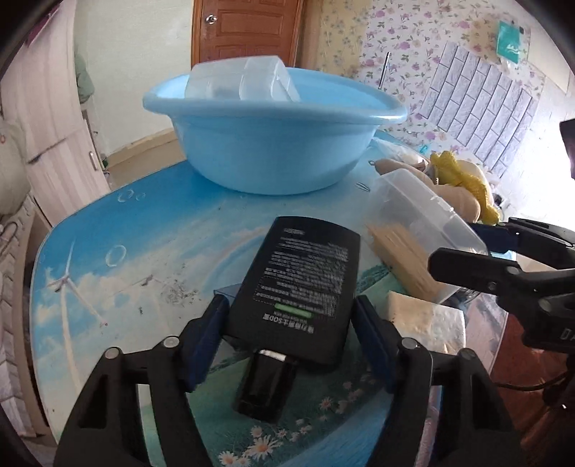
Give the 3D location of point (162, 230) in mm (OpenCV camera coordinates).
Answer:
(-101, -8, 156)

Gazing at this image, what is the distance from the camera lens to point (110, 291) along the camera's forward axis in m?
0.116

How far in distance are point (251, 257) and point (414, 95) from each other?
4.914ft

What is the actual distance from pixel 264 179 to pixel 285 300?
9.6 centimetres

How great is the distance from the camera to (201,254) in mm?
147

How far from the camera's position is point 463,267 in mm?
86

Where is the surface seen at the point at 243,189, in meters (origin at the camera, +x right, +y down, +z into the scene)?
(-0.038, -0.043, 0.177)

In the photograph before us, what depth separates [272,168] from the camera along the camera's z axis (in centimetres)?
15.1

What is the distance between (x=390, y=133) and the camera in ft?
4.209

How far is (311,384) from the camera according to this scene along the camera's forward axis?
0.324ft

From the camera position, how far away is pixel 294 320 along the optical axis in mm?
98

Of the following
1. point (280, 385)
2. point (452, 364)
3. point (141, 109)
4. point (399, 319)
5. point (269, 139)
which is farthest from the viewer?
point (141, 109)

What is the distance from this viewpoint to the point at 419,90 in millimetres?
952

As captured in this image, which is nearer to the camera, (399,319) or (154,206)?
(399,319)

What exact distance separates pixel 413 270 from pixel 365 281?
0.036 meters

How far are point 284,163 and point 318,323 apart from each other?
0.105 m

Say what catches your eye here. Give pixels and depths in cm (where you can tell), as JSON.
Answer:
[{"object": "picture-printed table", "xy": [144, 244], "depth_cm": 14.6}, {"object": "flat black bottle", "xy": [306, 284], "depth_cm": 11.1}, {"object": "light blue basin", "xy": [273, 157], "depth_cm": 14.0}, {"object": "clear container", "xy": [241, 82]}]

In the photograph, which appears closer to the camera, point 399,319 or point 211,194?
point 399,319
